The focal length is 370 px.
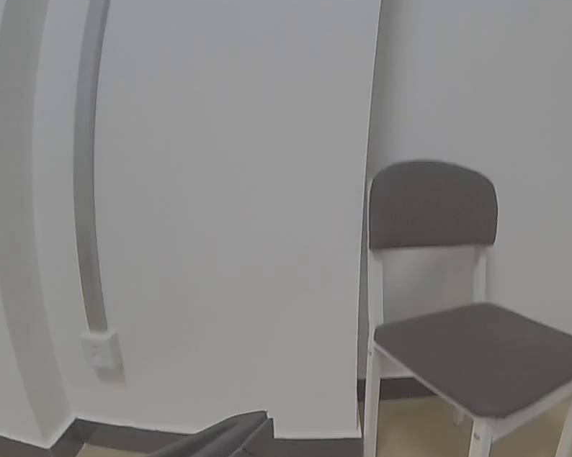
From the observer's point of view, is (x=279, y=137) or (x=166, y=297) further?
(x=166, y=297)

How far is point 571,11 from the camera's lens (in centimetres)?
87.0

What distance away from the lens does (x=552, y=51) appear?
2.972ft

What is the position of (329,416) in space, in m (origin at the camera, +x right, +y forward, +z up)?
(0.085, 0.892, -0.472)

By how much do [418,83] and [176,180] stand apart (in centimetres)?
69.6

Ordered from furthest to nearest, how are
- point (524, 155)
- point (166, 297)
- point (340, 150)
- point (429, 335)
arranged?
1. point (524, 155)
2. point (166, 297)
3. point (340, 150)
4. point (429, 335)

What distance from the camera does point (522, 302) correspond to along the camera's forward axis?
1.062 metres

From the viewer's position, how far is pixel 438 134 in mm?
1009

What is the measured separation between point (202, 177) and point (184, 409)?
0.578 m

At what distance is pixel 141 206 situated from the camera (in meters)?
0.867

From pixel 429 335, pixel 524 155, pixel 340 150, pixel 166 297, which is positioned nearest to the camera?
pixel 429 335

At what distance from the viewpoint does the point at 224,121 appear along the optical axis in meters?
0.810

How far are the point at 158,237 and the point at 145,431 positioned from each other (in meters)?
0.530

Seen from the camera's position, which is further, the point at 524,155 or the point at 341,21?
the point at 524,155

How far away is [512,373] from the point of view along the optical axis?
1.762 feet

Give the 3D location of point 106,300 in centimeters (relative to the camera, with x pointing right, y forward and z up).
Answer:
(-44.3, 92.0, -16.6)

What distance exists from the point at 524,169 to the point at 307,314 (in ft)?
2.610

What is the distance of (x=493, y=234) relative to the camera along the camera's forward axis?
2.853 ft

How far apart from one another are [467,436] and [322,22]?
1.167 meters

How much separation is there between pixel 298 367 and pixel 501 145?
0.862 m

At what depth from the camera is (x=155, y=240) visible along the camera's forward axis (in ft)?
2.871

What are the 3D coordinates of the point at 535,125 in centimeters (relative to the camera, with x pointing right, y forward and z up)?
(75.1, 95.8, 33.7)
